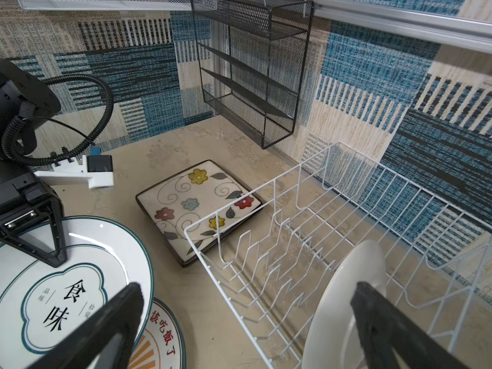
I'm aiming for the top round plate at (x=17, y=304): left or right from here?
Left.

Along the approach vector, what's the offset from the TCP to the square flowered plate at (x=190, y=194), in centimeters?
Around 38.4 centimeters.

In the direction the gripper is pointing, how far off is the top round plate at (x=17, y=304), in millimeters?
Around 98 millimeters.

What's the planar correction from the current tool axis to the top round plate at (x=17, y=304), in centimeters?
Left: 27.1 centimeters / down: 15.1 centimeters.

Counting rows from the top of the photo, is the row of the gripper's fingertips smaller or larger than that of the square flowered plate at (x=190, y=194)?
Larger.

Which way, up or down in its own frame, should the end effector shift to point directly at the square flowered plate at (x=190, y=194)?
Down.

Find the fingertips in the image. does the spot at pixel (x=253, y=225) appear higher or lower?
Higher.

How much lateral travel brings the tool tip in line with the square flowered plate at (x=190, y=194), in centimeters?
Left: 14.2 centimeters.

